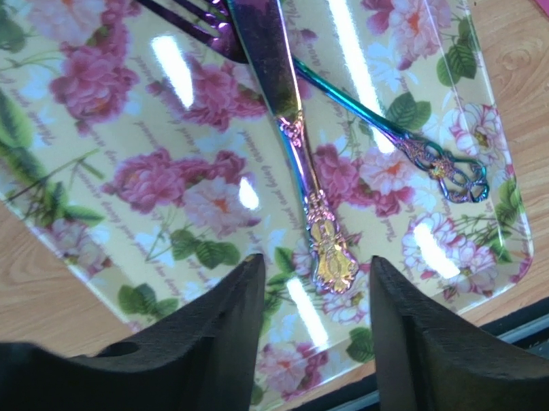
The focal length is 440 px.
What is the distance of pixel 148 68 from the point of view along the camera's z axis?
0.634 feet

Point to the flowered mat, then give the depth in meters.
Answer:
(30,115), 0.199 meters

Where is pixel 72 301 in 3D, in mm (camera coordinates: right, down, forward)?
(-108, 52, 247)

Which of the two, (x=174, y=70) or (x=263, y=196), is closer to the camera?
(x=174, y=70)

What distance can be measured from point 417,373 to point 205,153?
160mm

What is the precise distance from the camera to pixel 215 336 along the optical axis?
81 millimetres

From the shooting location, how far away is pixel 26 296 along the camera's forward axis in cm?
24.3

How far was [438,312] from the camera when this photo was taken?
9.3cm

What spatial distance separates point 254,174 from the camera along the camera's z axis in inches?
8.60

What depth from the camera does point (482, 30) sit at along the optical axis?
201 millimetres

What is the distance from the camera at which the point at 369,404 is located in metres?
0.32

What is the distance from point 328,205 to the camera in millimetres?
229

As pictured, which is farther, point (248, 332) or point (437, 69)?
point (437, 69)

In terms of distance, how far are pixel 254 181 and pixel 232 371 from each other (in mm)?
139

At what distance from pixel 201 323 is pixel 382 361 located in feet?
0.16

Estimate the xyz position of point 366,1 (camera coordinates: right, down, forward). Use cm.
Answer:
(4.0, -8.8, 18.8)

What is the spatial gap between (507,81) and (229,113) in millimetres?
140

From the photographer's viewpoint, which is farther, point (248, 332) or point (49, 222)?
point (49, 222)
